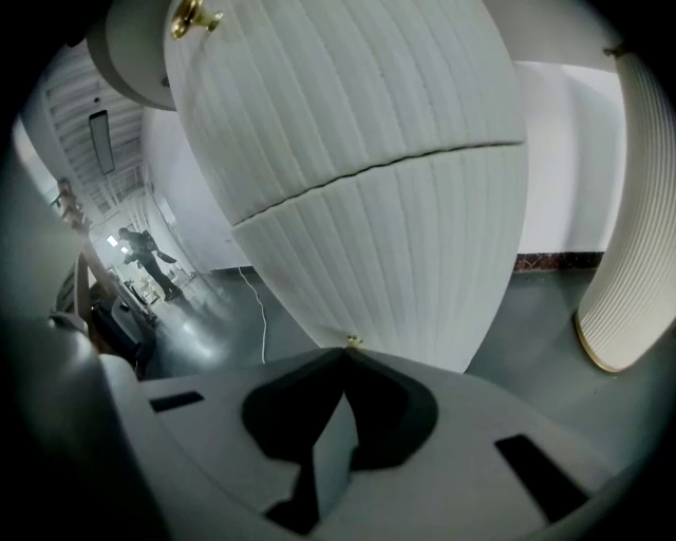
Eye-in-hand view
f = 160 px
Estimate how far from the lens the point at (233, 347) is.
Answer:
The point at (233, 347) appears at a camera distance of 26.4 inches.
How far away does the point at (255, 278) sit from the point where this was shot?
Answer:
The camera sees the point at (255, 278) at a depth of 47.9 inches.
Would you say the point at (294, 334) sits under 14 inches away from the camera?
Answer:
no
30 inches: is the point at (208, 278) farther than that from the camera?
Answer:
yes
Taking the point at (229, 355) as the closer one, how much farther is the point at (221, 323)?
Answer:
The front-to-back separation from the point at (229, 355) back to the point at (221, 323) is 9.6 inches.
